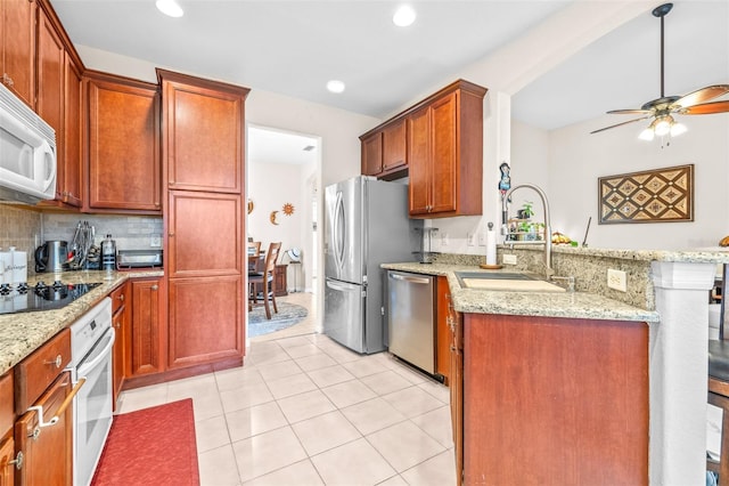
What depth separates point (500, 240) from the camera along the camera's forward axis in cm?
271

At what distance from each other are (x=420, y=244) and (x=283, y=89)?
2.30 m

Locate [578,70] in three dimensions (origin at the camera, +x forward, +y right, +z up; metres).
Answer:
(3.12, 2.15, 1.74)

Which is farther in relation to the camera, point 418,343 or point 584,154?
point 584,154

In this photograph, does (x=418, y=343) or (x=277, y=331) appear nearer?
(x=418, y=343)

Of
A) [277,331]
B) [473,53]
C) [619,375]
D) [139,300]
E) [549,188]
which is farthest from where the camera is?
[549,188]

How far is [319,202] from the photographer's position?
380cm

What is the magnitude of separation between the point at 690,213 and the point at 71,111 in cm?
602

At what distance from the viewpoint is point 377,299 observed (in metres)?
3.14

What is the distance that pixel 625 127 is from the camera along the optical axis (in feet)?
13.5

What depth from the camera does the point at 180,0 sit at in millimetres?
2150

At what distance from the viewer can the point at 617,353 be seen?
3.38 feet

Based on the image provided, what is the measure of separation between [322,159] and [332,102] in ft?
2.25

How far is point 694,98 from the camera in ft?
7.46

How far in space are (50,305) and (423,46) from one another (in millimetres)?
2984

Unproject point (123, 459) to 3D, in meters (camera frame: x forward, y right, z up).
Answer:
(1.61, -1.25, -1.12)

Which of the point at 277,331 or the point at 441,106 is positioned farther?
the point at 277,331

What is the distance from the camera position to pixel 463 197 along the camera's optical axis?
269cm

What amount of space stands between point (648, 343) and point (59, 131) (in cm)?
326

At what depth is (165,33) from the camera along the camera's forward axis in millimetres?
2500

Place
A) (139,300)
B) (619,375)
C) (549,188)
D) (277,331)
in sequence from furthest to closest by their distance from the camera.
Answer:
(549,188) > (277,331) > (139,300) > (619,375)

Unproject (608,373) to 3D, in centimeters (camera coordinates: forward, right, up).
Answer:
(103, 81, -43)

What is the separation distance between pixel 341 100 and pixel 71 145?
2565 millimetres
